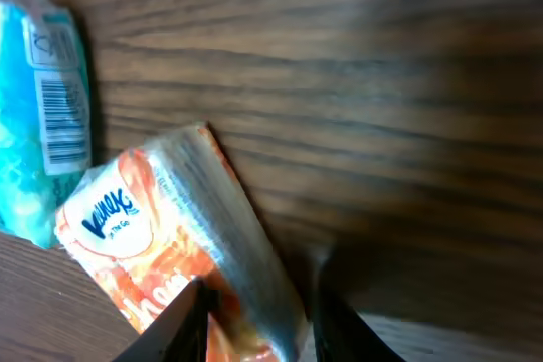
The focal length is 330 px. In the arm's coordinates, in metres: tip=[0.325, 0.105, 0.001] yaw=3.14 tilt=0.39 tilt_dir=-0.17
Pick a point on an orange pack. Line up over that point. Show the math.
Orange pack: at (167, 246)
Going straight down, the gripper lands at: (268, 299)
Gap right in the image ≈ -0.027 m
Gap up in the image ≈ 0.016 m
Image right, in the arm's axes = (cos(yaw), sin(yaw)) = (cos(3.14), sin(3.14)) = (-1.000, 0.002)
Image up, in the arm's axes = (-sin(yaw), cos(yaw)) = (-0.002, -1.000)
Move = gap right × image right + gap up × image up = -0.027 × (-1.000, 0.002) + 0.016 × (-0.002, -1.000) = (0.027, -0.016) m
Target = tip + move = (0.325, 0.105) + (0.027, -0.016) = (0.352, 0.089) m
Length of the move = √(0.027² + (-0.016)²) = 0.031 m
Lined up already (within 0.02 m)? 0.031 ≥ 0.02, so no
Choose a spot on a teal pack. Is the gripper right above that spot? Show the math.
Teal pack: at (11, 111)
Going straight down, the gripper lands at: (268, 299)
Gap right in the image ≈ -0.071 m
Gap up in the image ≈ 0.052 m
Image right, in the arm's axes = (cos(yaw), sin(yaw)) = (cos(3.14), sin(3.14)) = (-1.000, 0.002)
Image up, in the arm's axes = (-sin(yaw), cos(yaw)) = (-0.002, -1.000)
Move = gap right × image right + gap up × image up = -0.071 × (-1.000, 0.002) + 0.052 × (-0.002, -1.000) = (0.071, -0.052) m
Target = tip + move = (0.325, 0.105) + (0.071, -0.052) = (0.396, 0.053) m
Length of the move = √(0.071² + (-0.052)²) = 0.088 m
Lined up (within 0.02 m)? 0.088 ≥ 0.02, so no
